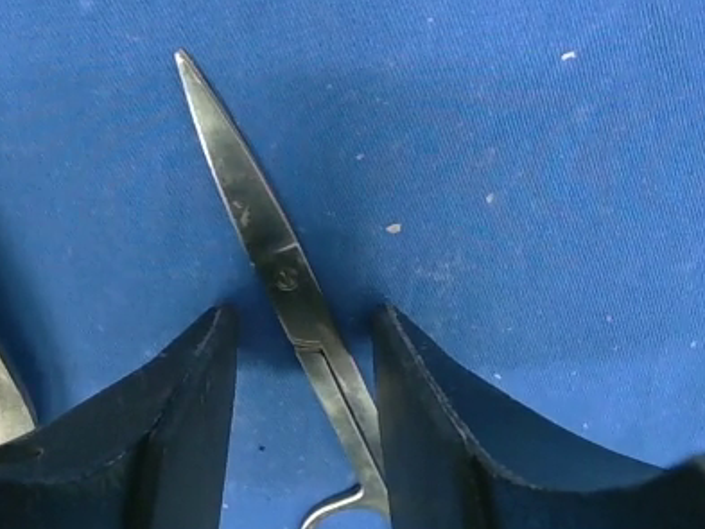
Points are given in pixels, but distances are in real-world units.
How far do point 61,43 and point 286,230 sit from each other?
5.3cm

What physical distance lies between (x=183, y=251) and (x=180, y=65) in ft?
0.120

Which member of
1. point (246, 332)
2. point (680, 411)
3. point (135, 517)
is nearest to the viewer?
point (135, 517)

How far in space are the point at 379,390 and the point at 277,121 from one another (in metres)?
0.052

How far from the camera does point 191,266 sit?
0.139 meters

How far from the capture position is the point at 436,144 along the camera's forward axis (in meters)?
0.134

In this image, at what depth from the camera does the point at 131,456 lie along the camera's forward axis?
2.86 inches

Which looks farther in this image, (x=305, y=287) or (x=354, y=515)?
(x=354, y=515)

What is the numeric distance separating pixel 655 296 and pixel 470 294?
0.041m

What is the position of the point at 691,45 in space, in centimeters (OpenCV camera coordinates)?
(6.2, -4.0, 13.0)

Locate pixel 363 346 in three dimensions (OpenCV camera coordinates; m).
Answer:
(0.002, 0.018, 0.153)

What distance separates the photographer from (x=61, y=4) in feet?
0.377

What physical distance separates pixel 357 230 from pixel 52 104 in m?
0.061

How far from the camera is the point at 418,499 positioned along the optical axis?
9.1cm

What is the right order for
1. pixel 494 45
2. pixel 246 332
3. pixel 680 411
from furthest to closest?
pixel 680 411 → pixel 246 332 → pixel 494 45

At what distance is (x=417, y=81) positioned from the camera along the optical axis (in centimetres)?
12.8

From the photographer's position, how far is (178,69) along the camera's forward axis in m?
0.122

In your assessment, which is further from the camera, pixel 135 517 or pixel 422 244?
pixel 422 244

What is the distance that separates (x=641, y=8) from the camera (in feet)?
0.414

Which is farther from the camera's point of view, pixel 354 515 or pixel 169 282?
pixel 354 515

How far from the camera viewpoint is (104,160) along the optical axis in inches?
5.03

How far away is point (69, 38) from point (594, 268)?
4.40 inches

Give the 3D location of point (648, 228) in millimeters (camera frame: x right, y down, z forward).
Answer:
(60, -7, 147)
